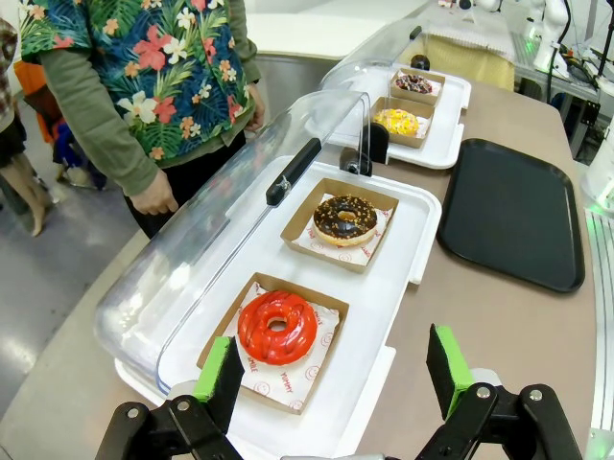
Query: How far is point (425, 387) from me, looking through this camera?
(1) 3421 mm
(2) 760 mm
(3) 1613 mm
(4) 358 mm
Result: (4) 358 mm
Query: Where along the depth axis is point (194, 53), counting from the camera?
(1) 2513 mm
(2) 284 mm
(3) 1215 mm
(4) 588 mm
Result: (4) 588 mm
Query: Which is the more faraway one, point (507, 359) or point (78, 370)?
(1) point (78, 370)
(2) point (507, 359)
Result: (1) point (78, 370)
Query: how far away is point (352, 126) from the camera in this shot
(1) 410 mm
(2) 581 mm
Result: (2) 581 mm
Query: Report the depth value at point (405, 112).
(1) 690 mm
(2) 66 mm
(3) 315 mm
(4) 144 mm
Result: (1) 690 mm
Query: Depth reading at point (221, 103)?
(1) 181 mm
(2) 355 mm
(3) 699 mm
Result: (3) 699 mm
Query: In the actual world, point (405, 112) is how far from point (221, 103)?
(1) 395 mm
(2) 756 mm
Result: (1) 395 mm
